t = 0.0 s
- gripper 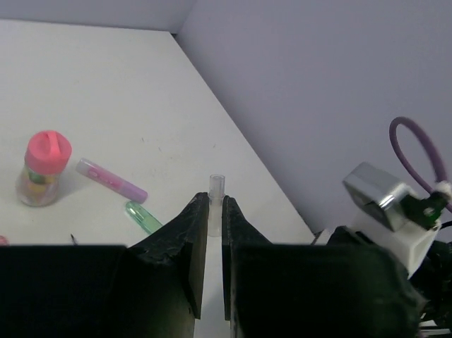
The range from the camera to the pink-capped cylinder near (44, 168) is 30.2 cm.
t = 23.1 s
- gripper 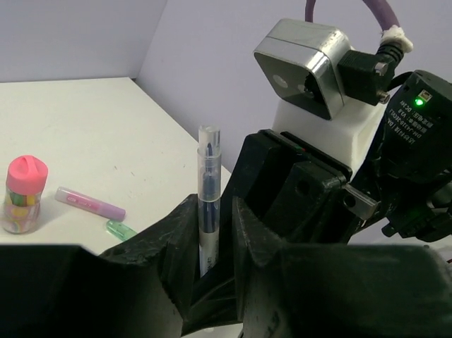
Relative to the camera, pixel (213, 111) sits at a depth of 80.6 cm.
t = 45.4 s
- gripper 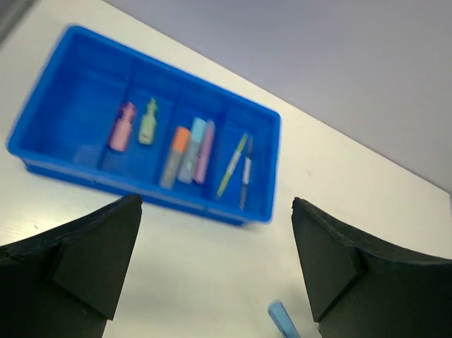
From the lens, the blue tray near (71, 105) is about 40.9 cm away.
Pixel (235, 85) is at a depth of 56.8 cm.
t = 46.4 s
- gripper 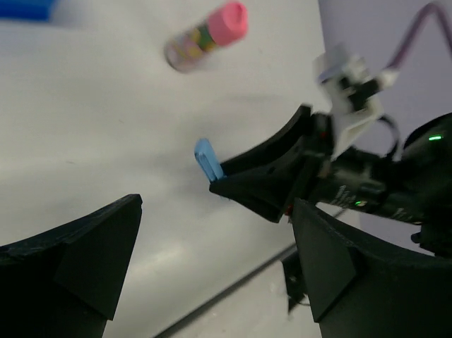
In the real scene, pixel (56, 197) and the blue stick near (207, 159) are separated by 16.4 cm, point to point.
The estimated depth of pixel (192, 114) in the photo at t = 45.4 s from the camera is 49.6 cm.
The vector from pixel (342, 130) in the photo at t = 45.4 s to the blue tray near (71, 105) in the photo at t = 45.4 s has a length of 57.0 cm.
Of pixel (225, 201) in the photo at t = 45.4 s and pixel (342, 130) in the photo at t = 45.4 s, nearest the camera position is pixel (225, 201) in the photo at t = 45.4 s.
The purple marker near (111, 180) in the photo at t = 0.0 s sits 43.9 cm from the camera.
